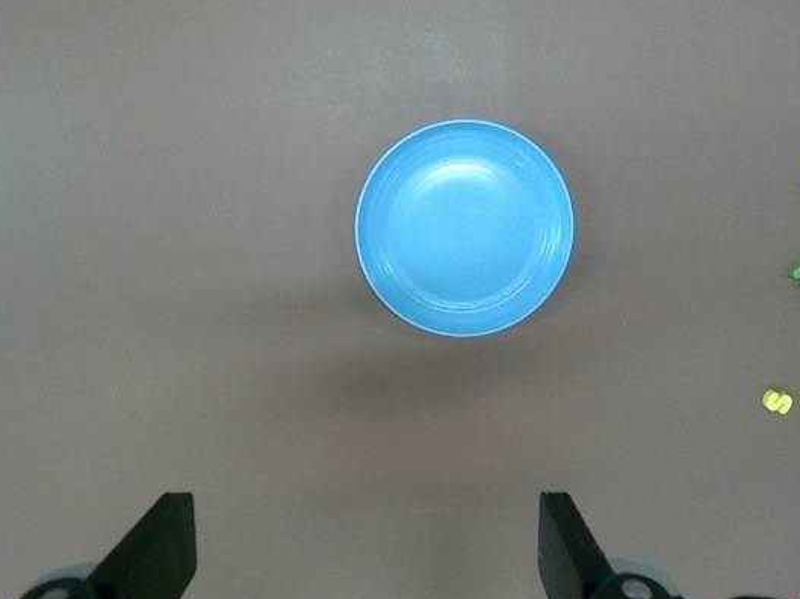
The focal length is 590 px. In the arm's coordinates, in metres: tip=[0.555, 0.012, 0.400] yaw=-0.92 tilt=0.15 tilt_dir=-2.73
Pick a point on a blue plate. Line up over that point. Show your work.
Blue plate: at (463, 232)
Going straight down, the gripper lands at: (408, 252)
Offset right in the image ~ 0.051 m
Offset up in the image ~ 0.018 m
Image right, in the arm's axes = (cos(yaw), sin(yaw)) = (cos(-0.92), sin(-0.92)) = (0.606, -0.796)
Image up, in the arm's axes = (-sin(yaw), cos(yaw)) = (0.796, 0.606)
Move = offset right * image right + offset up * image up = 0.051 * (0.606, -0.796) + 0.018 * (0.796, 0.606) = (0.045, -0.030) m
Target = tip + move = (0.555, 0.012) + (0.045, -0.030) = (0.600, -0.018) m
Distance to move = sqrt(0.045**2 + (-0.030)**2) = 0.054 m
Lined up before the move (within 0.02 m)? 0.054 >= 0.02, so no
